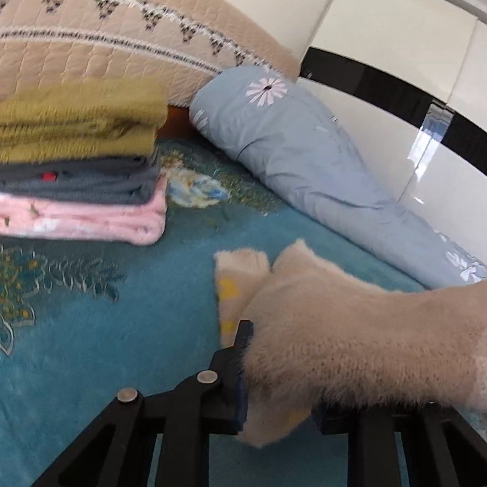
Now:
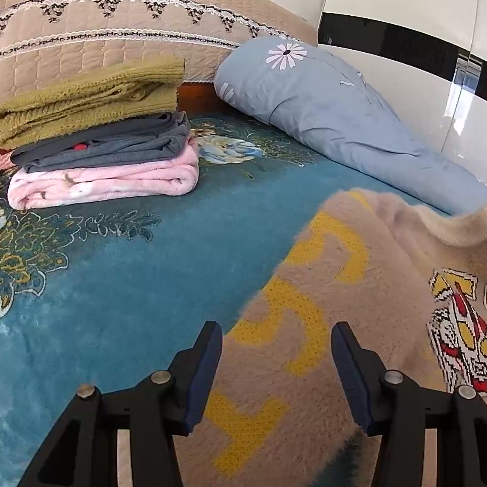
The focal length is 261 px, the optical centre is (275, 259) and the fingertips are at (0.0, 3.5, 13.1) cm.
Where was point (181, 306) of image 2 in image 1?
[151, 383]
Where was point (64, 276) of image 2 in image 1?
[32, 335]
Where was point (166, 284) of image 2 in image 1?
[135, 357]
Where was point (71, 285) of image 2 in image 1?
[40, 347]
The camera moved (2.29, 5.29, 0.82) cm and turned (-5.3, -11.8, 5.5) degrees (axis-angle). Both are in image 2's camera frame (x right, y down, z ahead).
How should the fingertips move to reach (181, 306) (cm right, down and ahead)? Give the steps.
Match in image 1: (151, 383)
Lens distortion: too large to triangulate
Depth by eye ~ 19.5 cm
Right of the camera ~ -7.5 cm
Down from the camera ~ 3.7 cm
From the fingertips = (right, down, depth) - fingertips = (-7.5, 3.7, 19.5) - (0.0, 3.5, 13.1) = (-7.5, 0.2, 6.4) cm
Is that point where the fingertips would close? no
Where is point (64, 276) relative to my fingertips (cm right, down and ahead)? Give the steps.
Match in image 1: (32, 335)
Lens distortion: too large to triangulate
Depth by eye ~ 18.1 cm
Right of the camera ~ -19.4 cm
Down from the camera ~ 1.5 cm
From the fingertips = (right, down, depth) - fingertips = (-19.4, 1.5, 18.1) - (0.0, 3.5, 13.1) = (-19.4, -2.0, 5.0) cm
Is that point where the fingertips would close? no
